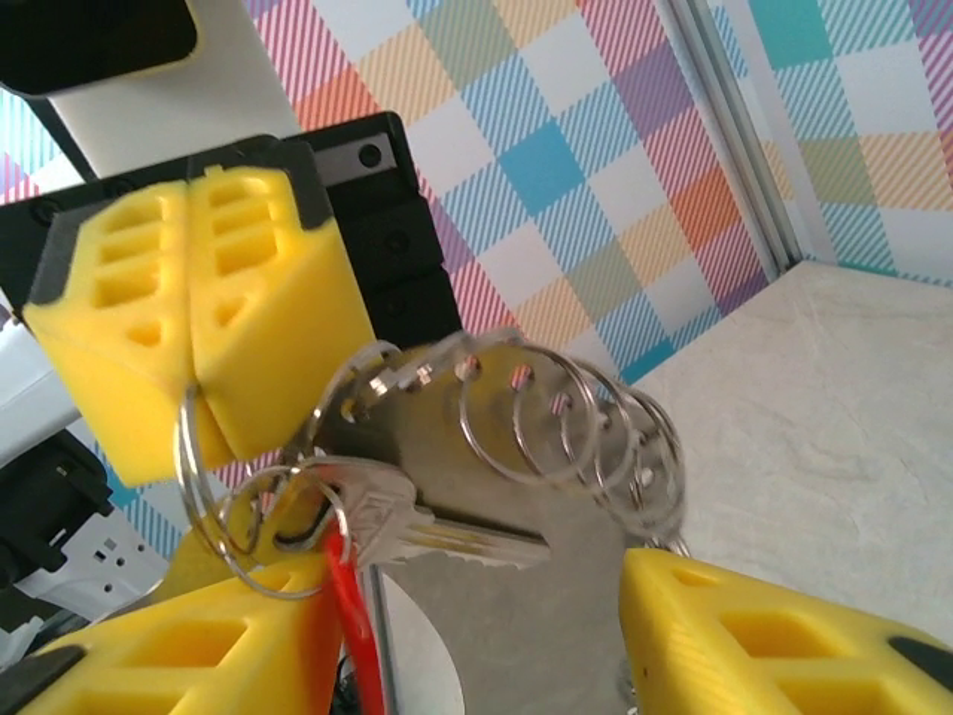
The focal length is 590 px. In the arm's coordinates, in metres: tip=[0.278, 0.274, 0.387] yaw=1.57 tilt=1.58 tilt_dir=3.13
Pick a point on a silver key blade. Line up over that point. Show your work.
Silver key blade: at (448, 534)
Going straight down, the gripper lands at: (478, 580)
Offset right in the picture: about -0.001 m
Offset up in the picture: about 0.003 m
Picture right, in the arm's axes = (cos(yaw), sin(yaw)) = (cos(1.57), sin(1.57)) = (0.001, 1.000)
Picture up, in the arm's axes = (-sin(yaw), cos(yaw)) = (-1.000, 0.001)
Move = offset right * picture right + offset up * picture up = -0.001 * (0.001, 1.000) + 0.003 * (-1.000, 0.001) = (-0.003, -0.001) m
Goal = tip + move = (0.278, 0.274) + (-0.003, -0.001) = (0.275, 0.273) m
Distance to move = sqrt((-0.003)^2 + (-0.001)^2) = 0.003 m
Already lined up (within 0.02 m)? 0.003 < 0.02, so yes
